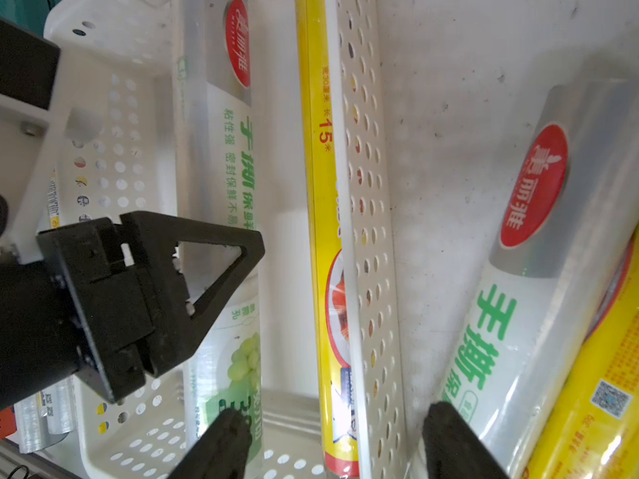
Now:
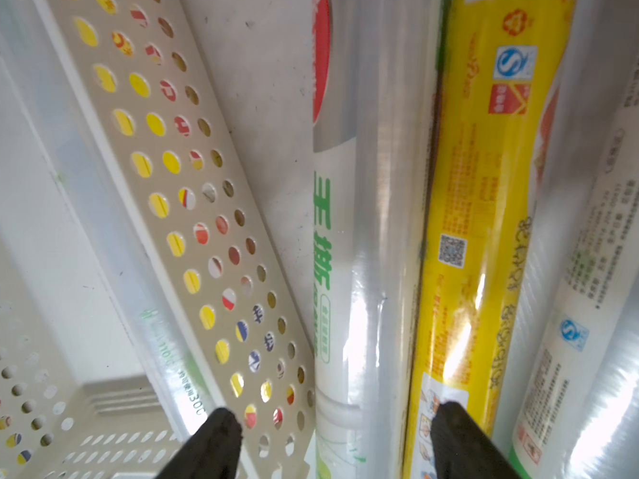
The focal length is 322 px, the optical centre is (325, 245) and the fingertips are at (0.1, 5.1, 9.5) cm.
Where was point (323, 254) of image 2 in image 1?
[484, 357]
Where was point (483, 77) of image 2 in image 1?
out of view
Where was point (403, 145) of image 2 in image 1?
[592, 295]
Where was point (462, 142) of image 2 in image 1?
out of view
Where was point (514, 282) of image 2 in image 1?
out of view
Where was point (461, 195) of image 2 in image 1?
[636, 356]
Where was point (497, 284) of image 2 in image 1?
out of view
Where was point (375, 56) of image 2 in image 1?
[595, 222]
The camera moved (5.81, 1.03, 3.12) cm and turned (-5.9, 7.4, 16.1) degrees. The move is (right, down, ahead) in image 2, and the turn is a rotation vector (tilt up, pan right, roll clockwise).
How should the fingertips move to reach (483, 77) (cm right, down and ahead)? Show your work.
In image 1: out of view, so can't triangulate
Estimated depth: about 10.6 cm
Right of the camera: about 5.2 cm
Down from the camera: about -5.1 cm
Offset = (right, down, depth) - fingertips = (5.2, -5.1, 10.6) - (0.1, 5.1, 9.5) = (5.1, -10.2, 1.1) cm
Would closing now pinch that exact spot? no
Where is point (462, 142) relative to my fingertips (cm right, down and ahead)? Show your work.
In image 1: out of view, so can't triangulate
Estimated depth: about 11.4 cm
Right of the camera: about 4.8 cm
Down from the camera: about -3.4 cm
Offset = (right, down, depth) - fingertips = (4.8, -3.4, 11.4) - (0.1, 5.1, 9.5) = (4.7, -8.5, 1.9) cm
Would closing now pinch that exact spot? no
